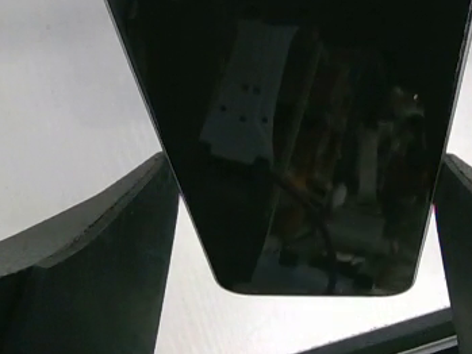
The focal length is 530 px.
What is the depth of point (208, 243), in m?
0.160
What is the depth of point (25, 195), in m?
0.289
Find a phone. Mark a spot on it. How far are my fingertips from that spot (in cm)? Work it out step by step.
Where the fingertips would meet: at (308, 164), depth ≈ 14.9 cm
Phone: at (298, 43), depth ≈ 10.6 cm
Forward = object depth - fingertip depth = 10.6 - 14.9 = -4.3 cm
Right of the fingertips ≈ -0.2 cm
Down from the fingertips ≈ -2.9 cm
Distance = √(forward² + right² + down²) = √((-4.3)² + (-0.2)² + (-2.9)²) = 5.2 cm
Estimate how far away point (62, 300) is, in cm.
7.8
